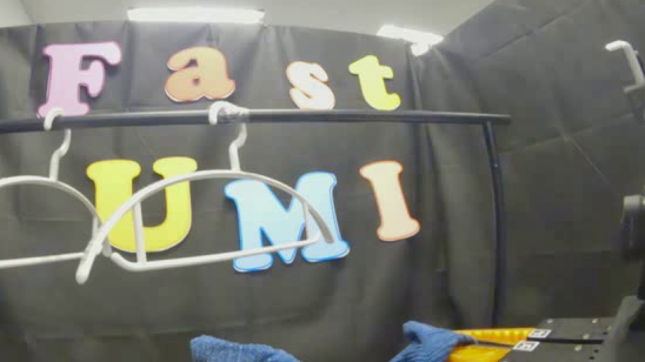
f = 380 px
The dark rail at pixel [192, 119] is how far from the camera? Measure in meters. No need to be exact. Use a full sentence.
The dark rail at pixel [192, 119] is at a depth of 0.4 metres.
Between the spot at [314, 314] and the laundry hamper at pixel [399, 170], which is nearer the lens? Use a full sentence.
I can't see the laundry hamper here.
